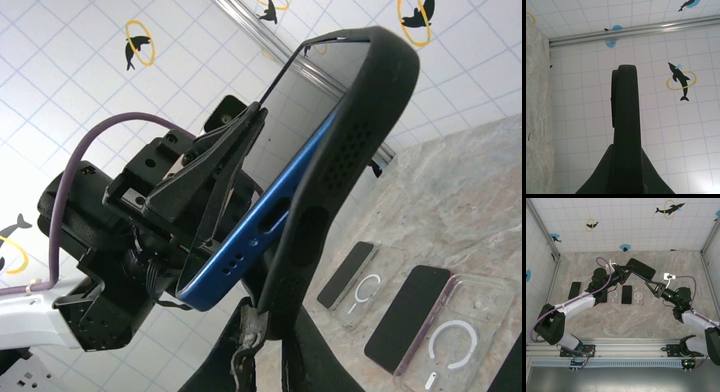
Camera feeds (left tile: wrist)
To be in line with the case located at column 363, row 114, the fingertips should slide 0.016 m right.
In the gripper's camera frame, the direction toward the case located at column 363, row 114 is up.
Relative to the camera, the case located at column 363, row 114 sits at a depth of 0.057 m.
